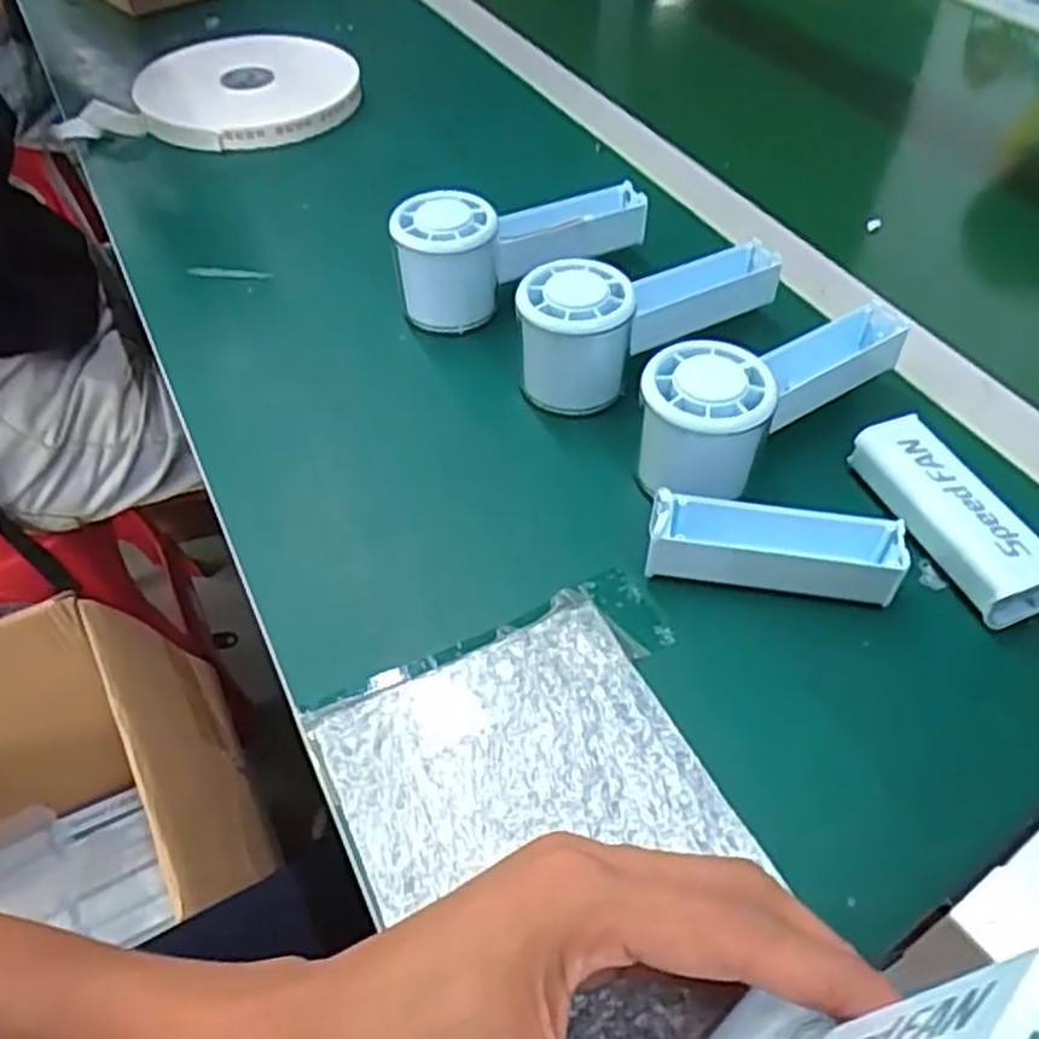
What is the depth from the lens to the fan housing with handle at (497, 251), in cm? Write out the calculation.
Edges: (388, 232), (647, 220)
Actual size across the view ≈ 14.8 cm
Size in pixels = √((647 - 388)² + (232 - 220)²) = 259 px
Focal length ≈ 860 px
Distance from the camera = focal length × actual size / size in pixels = 860 × 14.8 / 259 = 49.1 cm
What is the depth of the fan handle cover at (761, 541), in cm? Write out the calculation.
Edges: (648, 531), (910, 566)
Actual size across the view ≈ 11.1 cm
Size in pixels = √((910 - 648)² + (566 - 531)²) = 264 px
Distance from the camera = focal length × actual size / size in pixels = 860 × 11.1 / 264 = 36.2 cm
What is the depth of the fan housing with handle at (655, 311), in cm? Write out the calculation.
Edges: (515, 310), (779, 285)
Actual size across the view ≈ 13.9 cm
Size in pixels = √((779 - 515)² + (310 - 285)²) = 265 px
Distance from the camera = focal length × actual size / size in pixels = 860 × 13.9 / 265 = 45.1 cm
